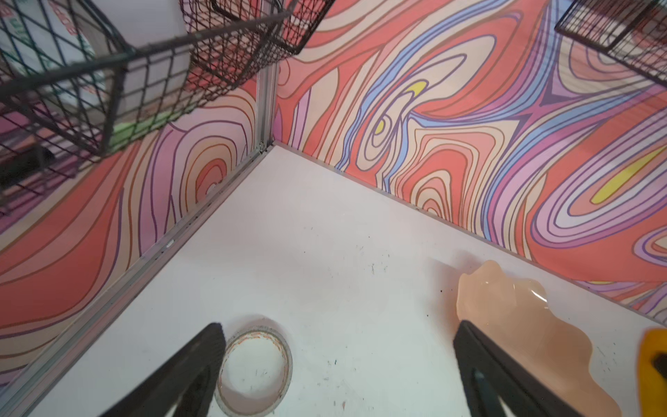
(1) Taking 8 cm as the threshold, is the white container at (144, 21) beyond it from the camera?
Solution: Yes
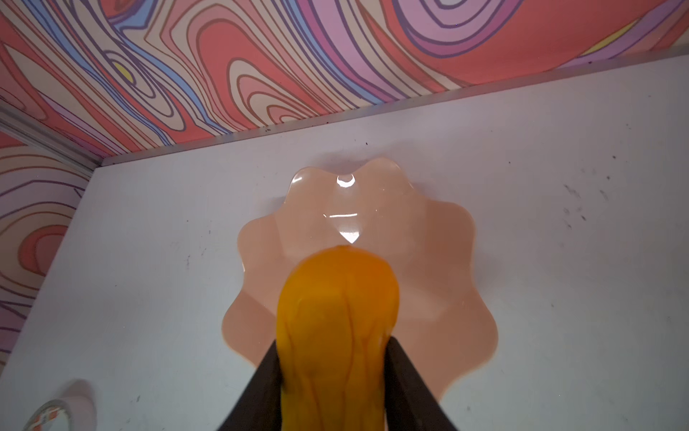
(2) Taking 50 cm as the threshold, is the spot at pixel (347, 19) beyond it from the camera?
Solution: No
